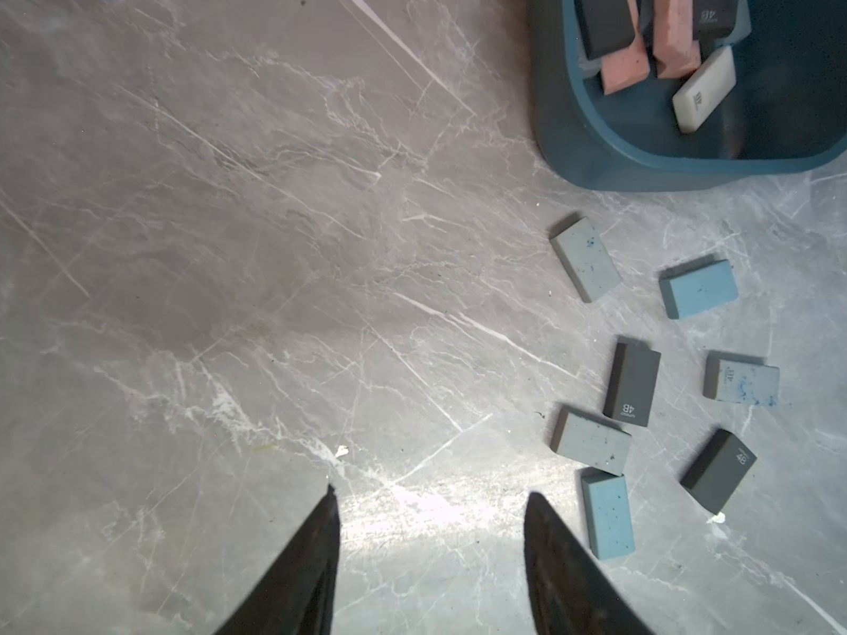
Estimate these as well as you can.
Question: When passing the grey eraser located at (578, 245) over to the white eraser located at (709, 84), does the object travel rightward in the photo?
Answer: yes

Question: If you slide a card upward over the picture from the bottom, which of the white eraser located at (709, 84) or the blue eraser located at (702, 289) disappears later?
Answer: the white eraser

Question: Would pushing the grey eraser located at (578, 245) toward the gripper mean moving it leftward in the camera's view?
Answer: yes

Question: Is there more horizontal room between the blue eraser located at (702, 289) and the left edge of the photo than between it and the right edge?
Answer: yes

